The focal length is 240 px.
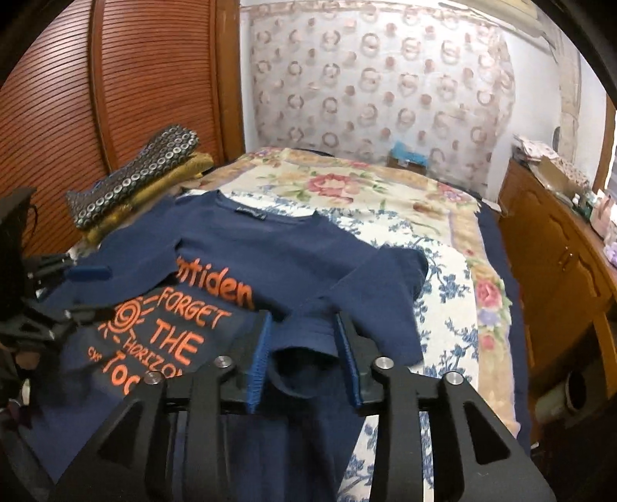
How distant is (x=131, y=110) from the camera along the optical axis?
658 mm

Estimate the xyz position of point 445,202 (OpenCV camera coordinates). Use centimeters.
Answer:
(71.4, -26.6, 100.1)

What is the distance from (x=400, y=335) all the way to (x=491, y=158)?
6.725ft

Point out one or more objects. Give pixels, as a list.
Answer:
- bed [456, 244]

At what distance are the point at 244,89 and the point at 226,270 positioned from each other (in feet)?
7.569

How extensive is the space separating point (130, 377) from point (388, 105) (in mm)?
2087

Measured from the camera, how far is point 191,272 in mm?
253

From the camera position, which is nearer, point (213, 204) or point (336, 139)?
point (213, 204)

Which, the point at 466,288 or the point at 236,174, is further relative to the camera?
the point at 236,174

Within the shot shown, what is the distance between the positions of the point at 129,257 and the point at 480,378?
72.6cm

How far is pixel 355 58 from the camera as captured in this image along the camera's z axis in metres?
1.371

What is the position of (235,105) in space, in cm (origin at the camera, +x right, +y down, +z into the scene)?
(-61.7, -140.3, 184.0)

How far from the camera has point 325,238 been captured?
0.303 meters

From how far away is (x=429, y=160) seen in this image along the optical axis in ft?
5.335

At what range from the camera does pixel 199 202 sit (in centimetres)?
38.2

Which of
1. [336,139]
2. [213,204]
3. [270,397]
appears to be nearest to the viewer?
[270,397]

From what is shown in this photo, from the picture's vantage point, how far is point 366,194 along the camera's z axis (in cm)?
101.9

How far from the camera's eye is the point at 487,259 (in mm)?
686
